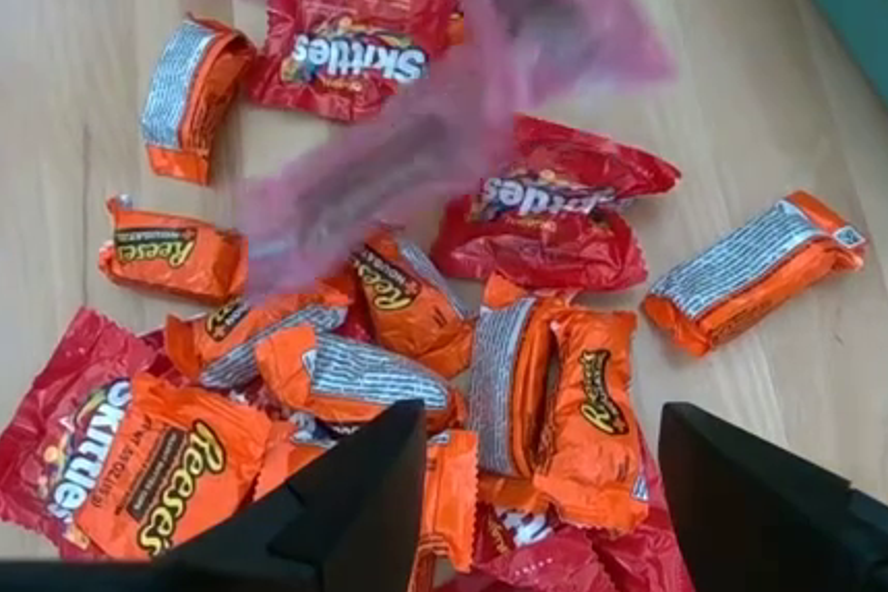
Say someone nudges the orange candy wrapper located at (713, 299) straight away from the middle of the picture. Would it slide left or right?
(1) left
(2) right
-> 2
Does the right side of the frame lie nearer to the orange candy wrapper than the left side does?
(1) yes
(2) no
-> 1
